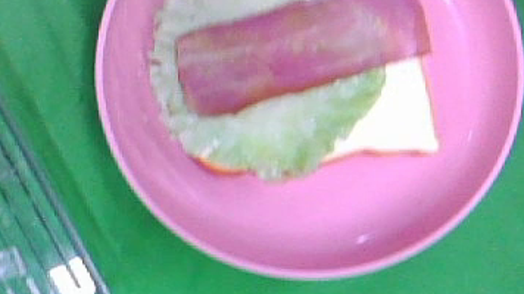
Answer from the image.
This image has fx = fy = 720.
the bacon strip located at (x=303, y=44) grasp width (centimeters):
4
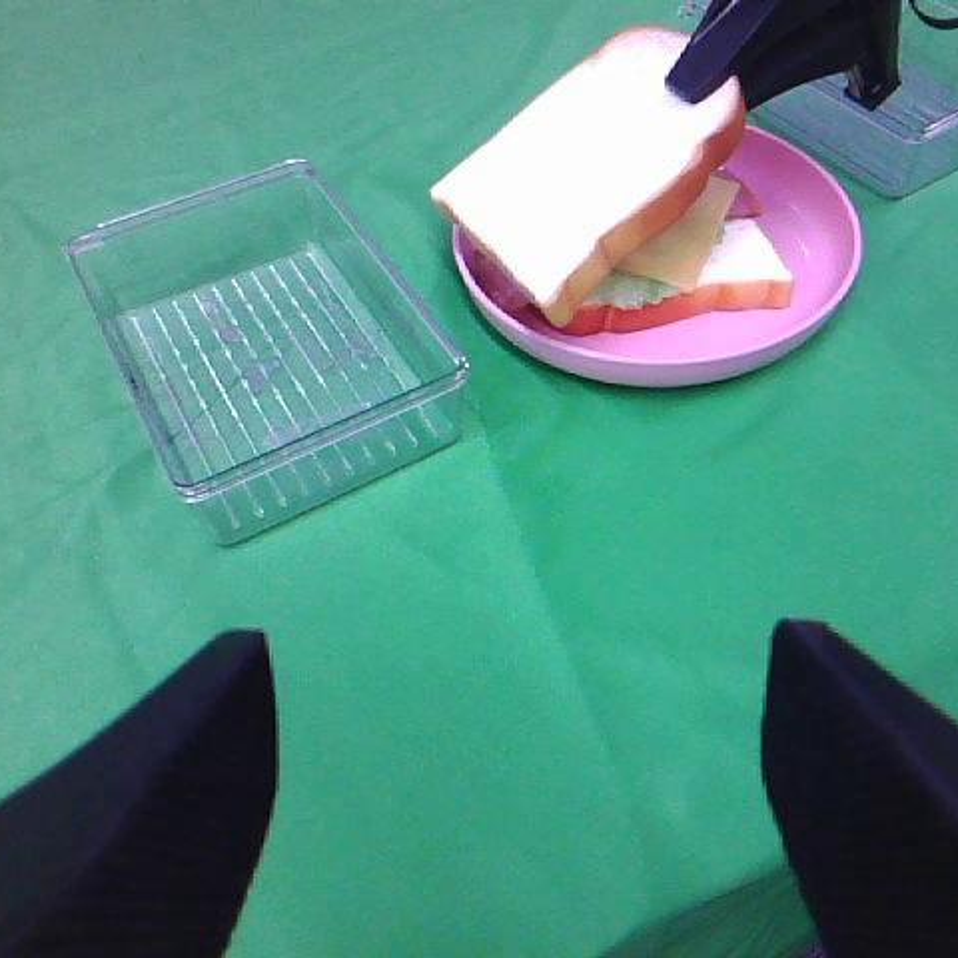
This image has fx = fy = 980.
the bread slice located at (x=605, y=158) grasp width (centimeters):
11
